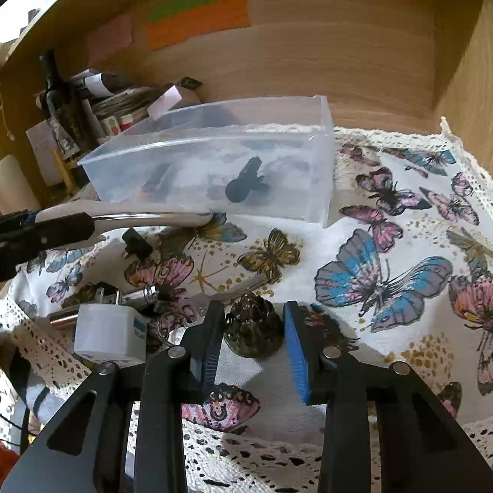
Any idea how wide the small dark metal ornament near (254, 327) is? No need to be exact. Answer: Close to 0.03m.
